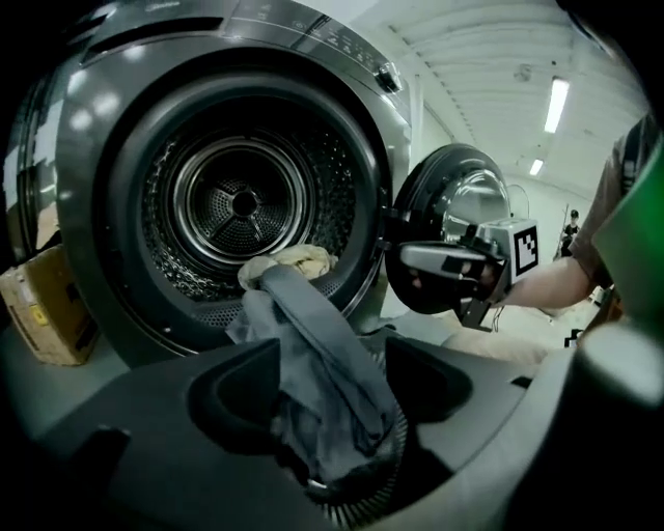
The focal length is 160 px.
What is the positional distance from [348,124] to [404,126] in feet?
0.513

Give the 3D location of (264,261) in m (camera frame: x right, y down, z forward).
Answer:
(-0.182, -0.007, 0.392)

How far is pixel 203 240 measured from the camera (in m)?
0.494

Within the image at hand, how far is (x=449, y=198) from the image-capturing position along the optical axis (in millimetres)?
253

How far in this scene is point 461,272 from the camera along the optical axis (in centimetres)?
16.1

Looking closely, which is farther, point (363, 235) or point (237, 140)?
point (237, 140)

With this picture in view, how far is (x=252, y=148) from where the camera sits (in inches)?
18.25

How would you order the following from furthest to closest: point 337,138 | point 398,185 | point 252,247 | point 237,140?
point 252,247 > point 237,140 > point 398,185 > point 337,138

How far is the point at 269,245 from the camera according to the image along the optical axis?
0.663m

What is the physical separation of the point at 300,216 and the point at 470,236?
628 millimetres

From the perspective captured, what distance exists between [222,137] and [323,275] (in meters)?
0.570

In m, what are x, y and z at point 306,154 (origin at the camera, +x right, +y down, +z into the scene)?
(-0.105, -0.439, 0.539)

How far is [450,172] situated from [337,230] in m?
0.391

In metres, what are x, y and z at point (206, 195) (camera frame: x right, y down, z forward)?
(-0.456, -0.251, 0.448)

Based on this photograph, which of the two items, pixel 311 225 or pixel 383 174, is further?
pixel 311 225

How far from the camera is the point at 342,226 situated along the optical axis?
53.6 centimetres

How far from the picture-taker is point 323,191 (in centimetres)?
60.7

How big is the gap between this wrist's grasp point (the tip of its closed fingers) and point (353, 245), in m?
0.276

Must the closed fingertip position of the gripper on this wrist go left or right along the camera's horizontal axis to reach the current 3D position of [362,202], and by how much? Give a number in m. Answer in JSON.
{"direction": "right", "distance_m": 0.053}

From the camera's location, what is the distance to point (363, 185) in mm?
274

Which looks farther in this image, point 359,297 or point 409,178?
point 359,297

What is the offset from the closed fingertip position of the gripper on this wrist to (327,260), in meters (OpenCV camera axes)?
(-0.024, -0.064, 0.319)

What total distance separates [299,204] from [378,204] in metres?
0.453

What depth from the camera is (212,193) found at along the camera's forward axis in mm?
456

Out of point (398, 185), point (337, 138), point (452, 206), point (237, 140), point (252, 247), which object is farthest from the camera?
point (252, 247)

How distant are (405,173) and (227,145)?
0.581m
